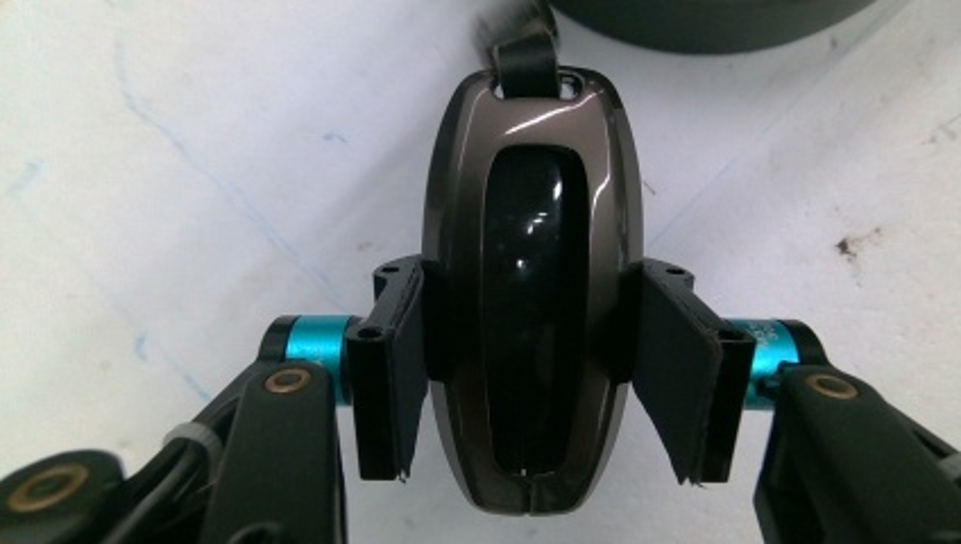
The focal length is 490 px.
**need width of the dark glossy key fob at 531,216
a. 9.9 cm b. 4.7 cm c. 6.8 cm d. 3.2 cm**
d

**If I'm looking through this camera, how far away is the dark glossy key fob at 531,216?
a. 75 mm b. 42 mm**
a

